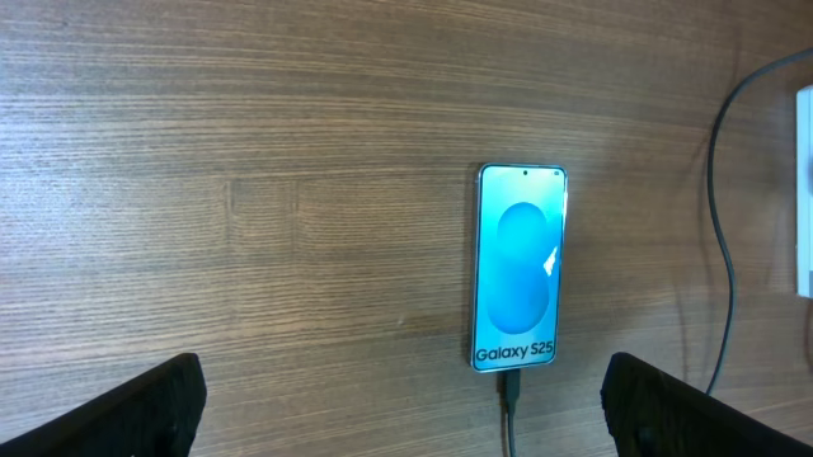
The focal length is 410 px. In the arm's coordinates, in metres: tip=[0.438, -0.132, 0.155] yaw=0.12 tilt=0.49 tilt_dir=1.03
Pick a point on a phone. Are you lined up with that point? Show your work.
Phone: pixel (521, 189)
Spot straight below the gripper: (319, 262)
Gap right in the picture ~ 0.137 m
Gap up in the picture ~ 0.048 m
Picture right, in the arm's axes = (cos(yaw), sin(yaw)) = (cos(0.12), sin(0.12)) = (0.993, 0.120)
Picture up, in the arm's axes = (-sin(yaw), cos(yaw)) = (-0.120, 0.993)
Move = gap right * picture right + gap up * picture up = 0.137 * (0.993, 0.120) + 0.048 * (-0.120, 0.993) = (0.130, 0.064) m
Goal = tip + move = (0.438, -0.132) + (0.130, 0.064) = (0.568, -0.068) m
Length of the move = sqrt(0.130**2 + 0.064**2) = 0.145 m
Lined up (within 0.02 m)? 0.145 >= 0.02, so no
